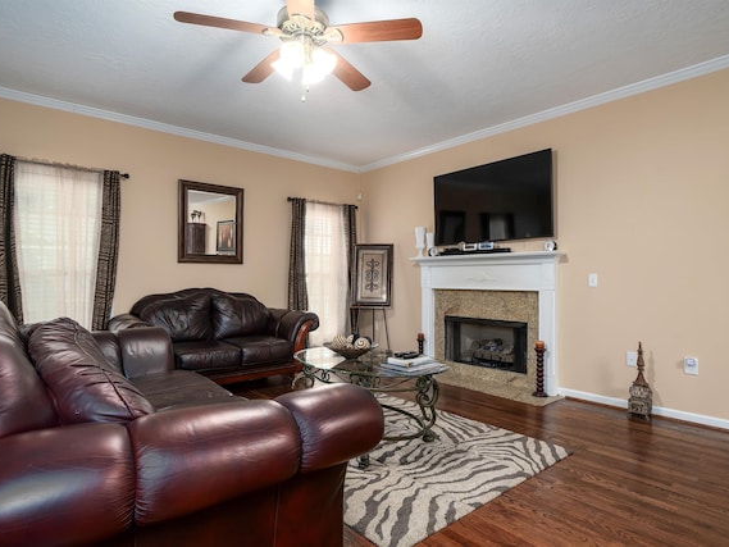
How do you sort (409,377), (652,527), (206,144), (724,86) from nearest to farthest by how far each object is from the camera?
(652,527) → (409,377) → (724,86) → (206,144)

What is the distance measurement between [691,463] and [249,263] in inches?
177

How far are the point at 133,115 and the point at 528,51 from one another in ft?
12.3

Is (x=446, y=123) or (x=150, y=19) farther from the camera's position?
(x=446, y=123)

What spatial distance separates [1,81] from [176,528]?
421 cm

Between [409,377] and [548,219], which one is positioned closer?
[409,377]

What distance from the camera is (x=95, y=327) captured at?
13.5 feet

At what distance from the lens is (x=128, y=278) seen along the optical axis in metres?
4.37

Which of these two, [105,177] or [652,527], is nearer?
[652,527]

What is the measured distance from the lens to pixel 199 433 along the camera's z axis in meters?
1.07

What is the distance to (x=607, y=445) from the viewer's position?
2.83 m

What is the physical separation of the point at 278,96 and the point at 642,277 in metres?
3.52

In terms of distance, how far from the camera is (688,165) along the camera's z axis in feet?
10.8

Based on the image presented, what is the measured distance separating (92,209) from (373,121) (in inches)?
115

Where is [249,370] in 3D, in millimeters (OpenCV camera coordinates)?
(-1115, 944, 4114)

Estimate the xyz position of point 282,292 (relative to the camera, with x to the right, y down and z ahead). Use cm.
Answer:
(-106, 25, 548)

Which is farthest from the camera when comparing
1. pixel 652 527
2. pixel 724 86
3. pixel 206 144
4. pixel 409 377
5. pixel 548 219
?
pixel 206 144

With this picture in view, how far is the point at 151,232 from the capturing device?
452cm

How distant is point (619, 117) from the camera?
369 centimetres

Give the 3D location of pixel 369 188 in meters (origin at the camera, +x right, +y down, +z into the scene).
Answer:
(0.08, -1.25, 6.25)

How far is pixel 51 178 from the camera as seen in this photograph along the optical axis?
393 centimetres

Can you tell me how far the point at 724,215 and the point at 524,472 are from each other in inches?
96.9

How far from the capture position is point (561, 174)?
13.4 ft
